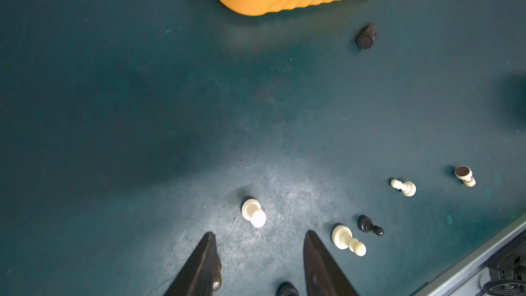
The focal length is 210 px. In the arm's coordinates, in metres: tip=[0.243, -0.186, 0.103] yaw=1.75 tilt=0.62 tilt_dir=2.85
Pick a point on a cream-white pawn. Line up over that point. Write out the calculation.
Cream-white pawn: at (343, 239)
Where the gripper would land: (227, 200)
Gap right in the image ≈ 0.114 m
Gap up in the image ≈ -0.041 m
Image right, in the arm's axes = (cos(yaw), sin(yaw)) = (cos(1.75), sin(1.75)) = (-0.178, 0.984)
Image up, in the arm's axes = (-sin(yaw), cos(yaw)) = (-0.984, -0.178)
Move = gap right × image right + gap up × image up = 0.114 × (-0.178, 0.984) + (-0.041) × (-0.984, -0.178) = (0.020, 0.119) m
New position = tip + move = (0.243, -0.186) + (0.020, 0.119) = (0.263, -0.067) m
Length of the move = √(0.020² + 0.119²) = 0.121 m
Lined up to begin with (within 0.02 m)? 0.121 ≥ 0.02, so no
